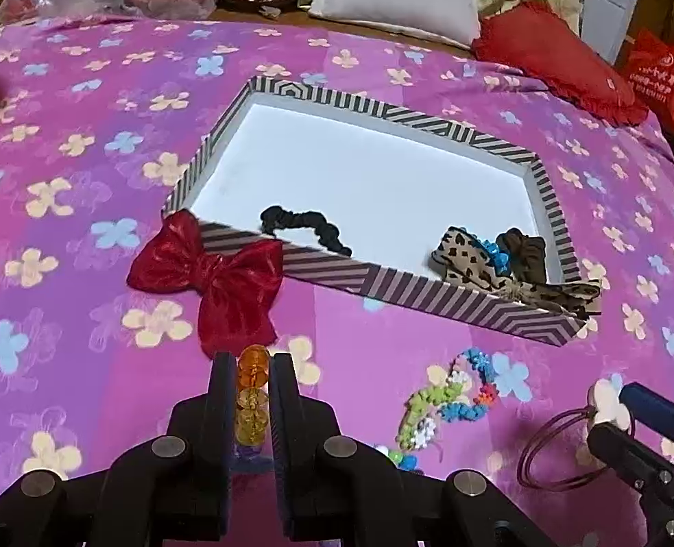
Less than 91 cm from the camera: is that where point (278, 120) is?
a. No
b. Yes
b
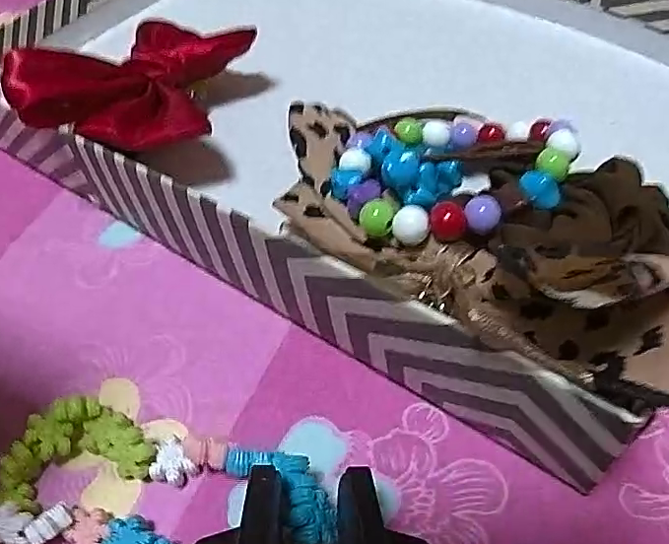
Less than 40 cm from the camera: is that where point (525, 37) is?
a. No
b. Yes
b
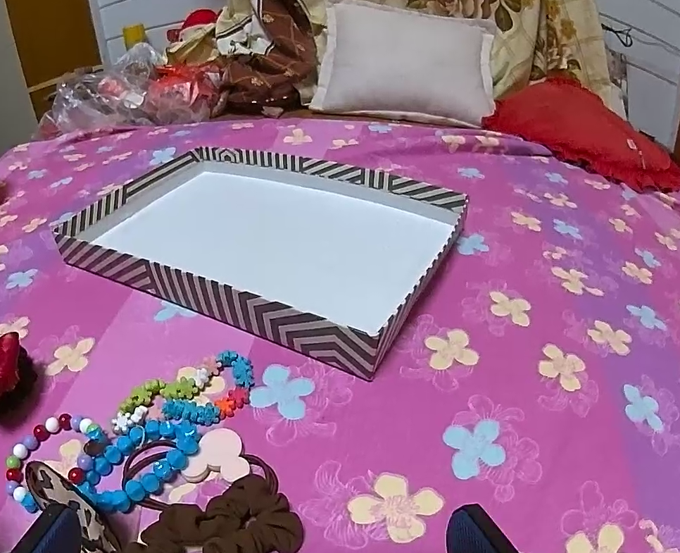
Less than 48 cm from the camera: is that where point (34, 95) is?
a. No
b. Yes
a
